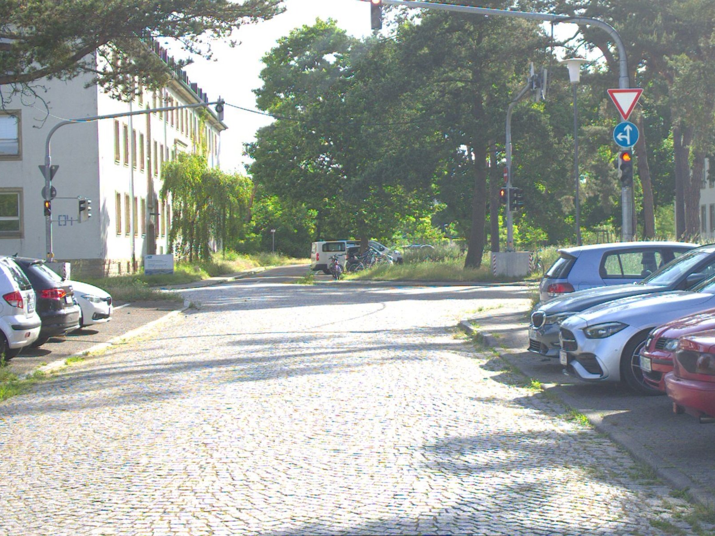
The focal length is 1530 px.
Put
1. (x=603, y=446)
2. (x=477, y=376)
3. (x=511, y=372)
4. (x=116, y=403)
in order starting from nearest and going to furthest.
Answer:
1. (x=603, y=446)
2. (x=116, y=403)
3. (x=477, y=376)
4. (x=511, y=372)

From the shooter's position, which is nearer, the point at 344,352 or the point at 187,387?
the point at 187,387

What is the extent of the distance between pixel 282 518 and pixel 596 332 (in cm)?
749

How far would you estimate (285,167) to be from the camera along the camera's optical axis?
7660 cm

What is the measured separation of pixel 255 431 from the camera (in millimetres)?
12354

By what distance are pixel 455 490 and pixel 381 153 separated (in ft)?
215

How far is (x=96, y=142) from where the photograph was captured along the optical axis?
2699 inches

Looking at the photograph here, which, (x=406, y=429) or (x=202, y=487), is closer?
(x=202, y=487)

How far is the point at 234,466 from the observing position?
34.0ft

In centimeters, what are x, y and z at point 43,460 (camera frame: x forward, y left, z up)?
(1093, 224, -136)

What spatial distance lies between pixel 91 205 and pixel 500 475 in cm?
6007

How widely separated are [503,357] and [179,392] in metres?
6.36

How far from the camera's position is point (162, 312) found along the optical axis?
3462cm

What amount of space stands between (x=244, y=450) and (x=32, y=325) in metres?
9.46

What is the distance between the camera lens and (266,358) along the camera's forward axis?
20141 mm

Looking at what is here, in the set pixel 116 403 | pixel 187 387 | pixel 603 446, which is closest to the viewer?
pixel 603 446

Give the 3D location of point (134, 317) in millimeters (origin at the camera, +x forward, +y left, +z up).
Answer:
(32462, 4718, -1050)

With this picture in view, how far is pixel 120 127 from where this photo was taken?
7037 cm

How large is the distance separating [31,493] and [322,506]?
6.51 feet

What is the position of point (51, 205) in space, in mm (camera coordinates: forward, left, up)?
(68621, 13660, 2777)

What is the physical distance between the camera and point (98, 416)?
1376 centimetres

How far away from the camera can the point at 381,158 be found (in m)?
74.9

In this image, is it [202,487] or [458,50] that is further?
[458,50]
